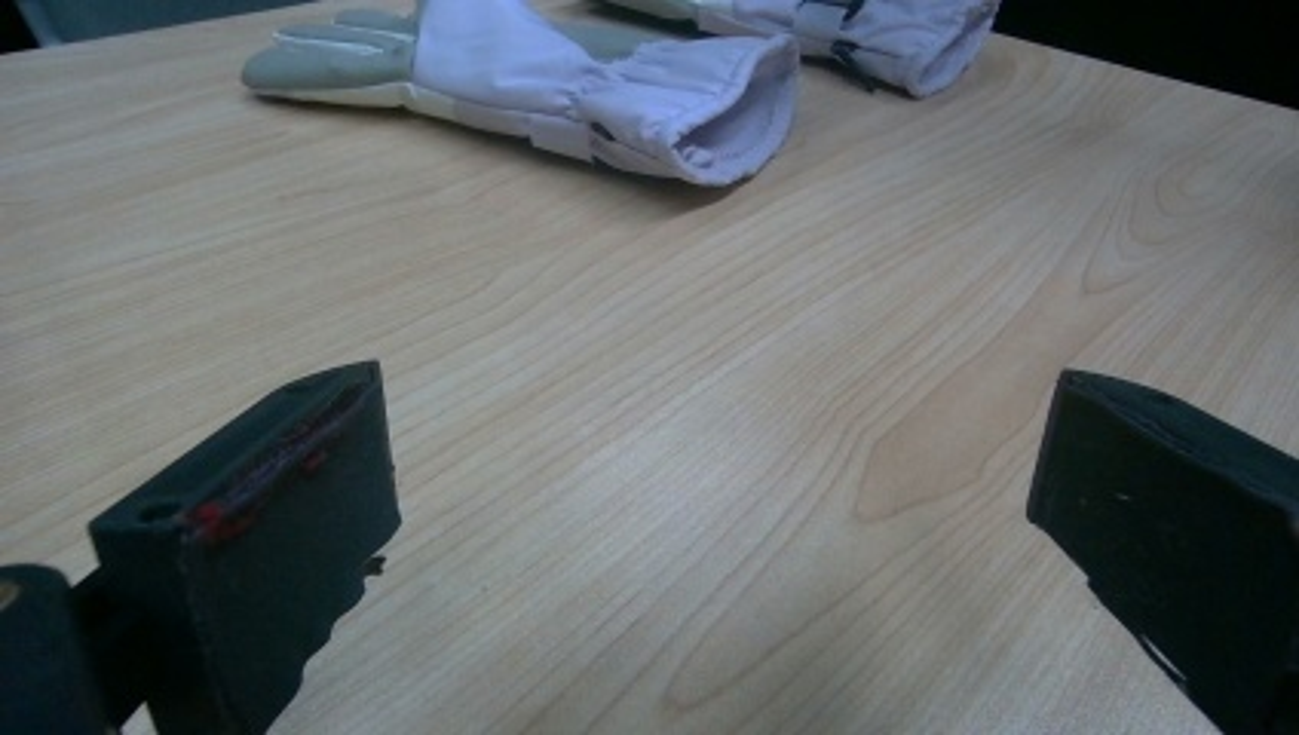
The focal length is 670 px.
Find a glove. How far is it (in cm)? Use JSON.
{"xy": [666, 108], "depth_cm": 23.5}
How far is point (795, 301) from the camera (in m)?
0.207
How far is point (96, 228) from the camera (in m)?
0.228
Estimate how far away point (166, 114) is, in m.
0.298
